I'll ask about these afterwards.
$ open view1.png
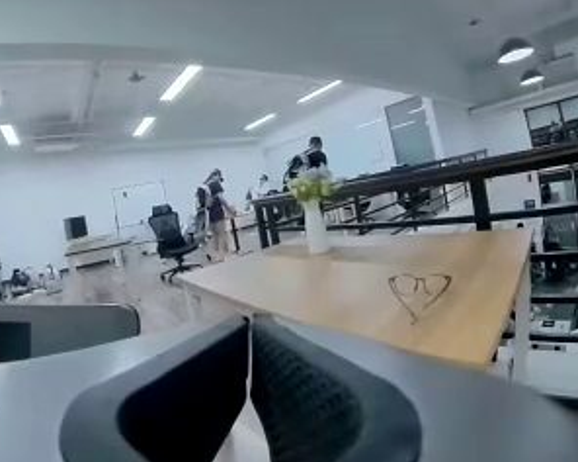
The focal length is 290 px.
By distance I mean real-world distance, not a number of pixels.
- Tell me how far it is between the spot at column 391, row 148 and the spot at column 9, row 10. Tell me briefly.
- Roughly 5.47 metres in a straight line.
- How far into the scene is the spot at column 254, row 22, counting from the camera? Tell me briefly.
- About 2.09 metres from the camera.
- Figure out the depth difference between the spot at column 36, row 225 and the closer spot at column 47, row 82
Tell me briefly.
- Just about 1.16 metres.
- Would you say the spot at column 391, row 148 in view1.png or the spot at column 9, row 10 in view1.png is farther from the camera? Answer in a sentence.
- The spot at column 391, row 148 in view1.png is the more distant one.
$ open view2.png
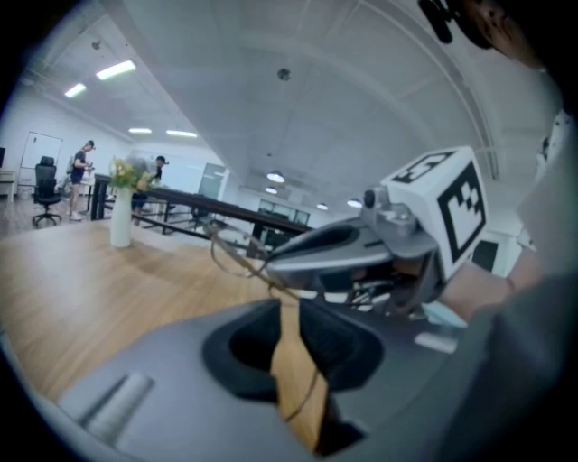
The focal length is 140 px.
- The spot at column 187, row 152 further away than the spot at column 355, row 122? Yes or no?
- Yes
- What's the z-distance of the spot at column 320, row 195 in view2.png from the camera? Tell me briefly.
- 6.23 metres or so.
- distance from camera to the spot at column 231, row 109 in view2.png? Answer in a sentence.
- Its depth is about 2.11 metres.
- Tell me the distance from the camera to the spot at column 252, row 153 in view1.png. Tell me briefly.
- Around 5.62 metres.
